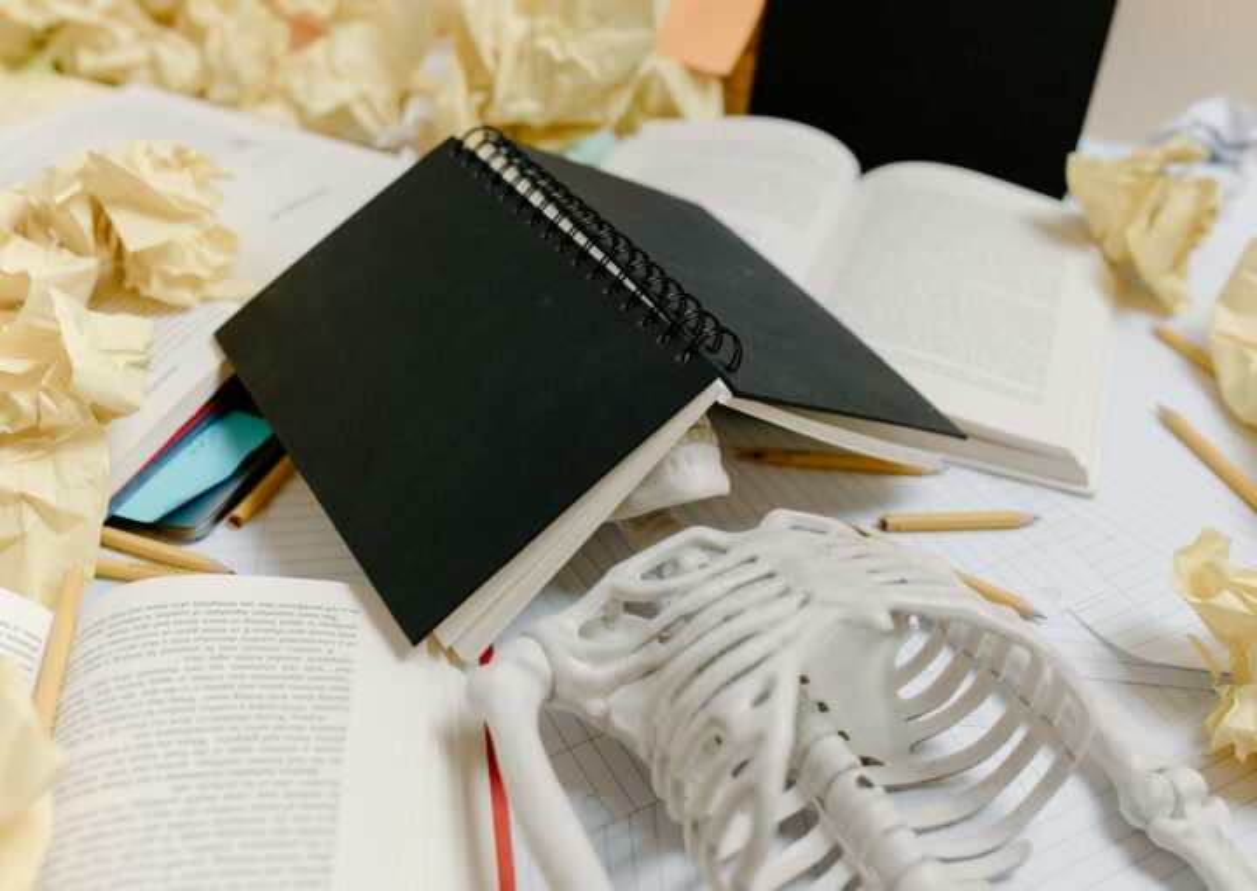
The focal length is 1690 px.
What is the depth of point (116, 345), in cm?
73.6
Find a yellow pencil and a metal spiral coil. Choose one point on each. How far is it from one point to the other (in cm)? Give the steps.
Yellow pencil: pixel (828, 462), depth ≈ 81.3 cm
Metal spiral coil: pixel (596, 247), depth ≈ 74.5 cm
Offset in the image plane ≈ 14.6 cm
Depth offset = 81.3 - 74.5 = 6.8 cm
Total distance = √(offset in the image plane² + depth offset²) = √(14.6² + 6.8²) = 16.1 cm
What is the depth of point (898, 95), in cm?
106.8
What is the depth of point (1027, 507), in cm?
81.2
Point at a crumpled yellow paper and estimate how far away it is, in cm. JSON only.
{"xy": [1147, 212], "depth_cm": 94.7}
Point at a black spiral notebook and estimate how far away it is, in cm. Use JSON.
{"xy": [528, 371], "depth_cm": 71.7}
